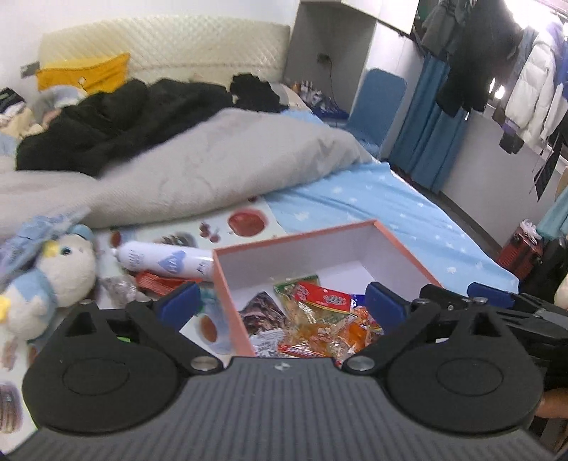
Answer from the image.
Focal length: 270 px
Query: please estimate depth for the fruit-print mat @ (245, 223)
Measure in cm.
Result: It's roughly 61.6 centimeters from the lens.
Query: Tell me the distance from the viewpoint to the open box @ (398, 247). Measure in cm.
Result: The camera is 47.9 centimeters from the open box @ (398, 247).
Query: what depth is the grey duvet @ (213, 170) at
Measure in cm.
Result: Maybe 62.6 centimeters.
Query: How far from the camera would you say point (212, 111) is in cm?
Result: 80.3 centimeters from the camera.
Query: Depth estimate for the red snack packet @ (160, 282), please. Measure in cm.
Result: Estimated at 41.8 centimeters.
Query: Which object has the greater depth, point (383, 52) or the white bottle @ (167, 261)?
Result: That's point (383, 52).
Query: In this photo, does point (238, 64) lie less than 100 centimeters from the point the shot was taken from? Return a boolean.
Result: false
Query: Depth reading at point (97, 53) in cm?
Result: About 109.1 centimeters.
